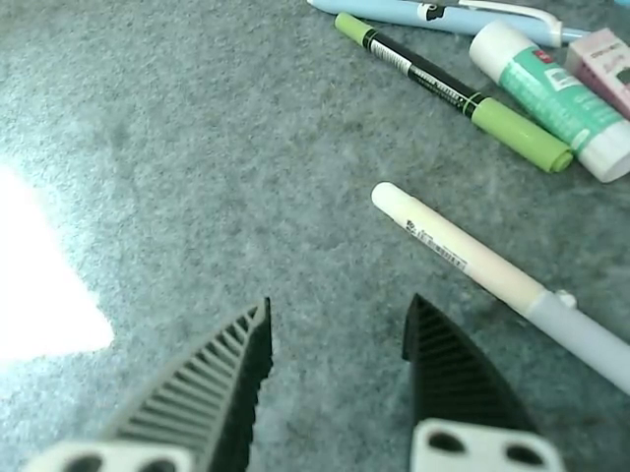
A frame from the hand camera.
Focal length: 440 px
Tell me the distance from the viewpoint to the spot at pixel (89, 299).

About 20.8 cm.

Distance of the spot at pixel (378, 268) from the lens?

Around 16.6 cm.

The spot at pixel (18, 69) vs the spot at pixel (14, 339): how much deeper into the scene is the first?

Close to 8.0 cm.

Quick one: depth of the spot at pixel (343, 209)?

Depth: 17.8 cm.

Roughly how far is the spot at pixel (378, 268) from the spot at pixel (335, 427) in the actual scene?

Close to 5.7 cm.

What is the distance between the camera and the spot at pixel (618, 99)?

Its depth is about 14.6 cm.

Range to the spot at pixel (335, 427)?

15.2 cm from the camera.

